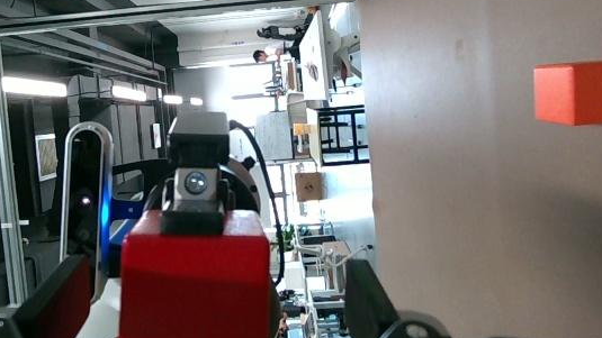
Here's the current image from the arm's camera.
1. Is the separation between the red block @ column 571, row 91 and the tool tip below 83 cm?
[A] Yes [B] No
A
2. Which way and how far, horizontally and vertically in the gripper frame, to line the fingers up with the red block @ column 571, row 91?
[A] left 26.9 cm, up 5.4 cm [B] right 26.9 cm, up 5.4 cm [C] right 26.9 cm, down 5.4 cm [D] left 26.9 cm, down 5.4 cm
B
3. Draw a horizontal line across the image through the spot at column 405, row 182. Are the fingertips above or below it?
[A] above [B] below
B
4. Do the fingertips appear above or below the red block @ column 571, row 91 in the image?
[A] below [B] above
A
